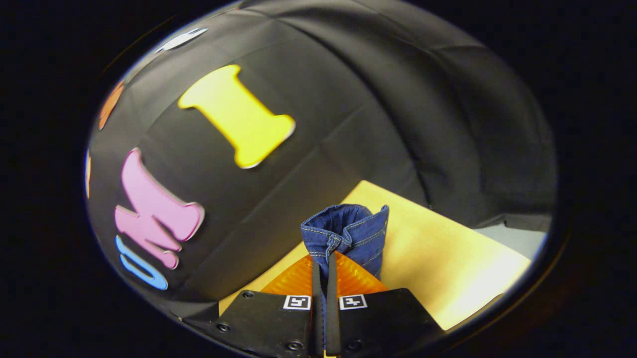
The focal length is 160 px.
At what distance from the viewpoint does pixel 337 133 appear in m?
0.422

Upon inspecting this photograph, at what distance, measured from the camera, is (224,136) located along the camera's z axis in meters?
0.310

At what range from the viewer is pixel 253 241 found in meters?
0.416

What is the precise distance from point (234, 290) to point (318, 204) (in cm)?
54.2

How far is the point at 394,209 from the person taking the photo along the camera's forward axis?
333mm

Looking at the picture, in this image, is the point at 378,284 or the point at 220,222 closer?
the point at 378,284

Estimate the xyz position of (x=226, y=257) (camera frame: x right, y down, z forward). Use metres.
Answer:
(-0.299, 0.275, 0.394)

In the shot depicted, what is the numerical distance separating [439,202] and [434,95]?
0.579 m

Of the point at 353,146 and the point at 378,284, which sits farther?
the point at 353,146

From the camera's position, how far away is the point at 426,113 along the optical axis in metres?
0.364

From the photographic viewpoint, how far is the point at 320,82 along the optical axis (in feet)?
1.195

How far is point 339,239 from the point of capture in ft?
0.404

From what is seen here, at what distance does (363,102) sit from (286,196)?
0.392m

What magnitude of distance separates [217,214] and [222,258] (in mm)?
193

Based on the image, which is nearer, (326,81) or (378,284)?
(378,284)

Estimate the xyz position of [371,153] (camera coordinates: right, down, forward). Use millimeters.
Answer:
(169, -106, 487)

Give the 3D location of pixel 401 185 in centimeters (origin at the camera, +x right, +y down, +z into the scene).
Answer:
(33.2, 1.4, 58.2)

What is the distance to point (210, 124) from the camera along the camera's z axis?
29.1cm

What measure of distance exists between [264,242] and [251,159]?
28.2 centimetres

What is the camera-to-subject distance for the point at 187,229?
305 mm
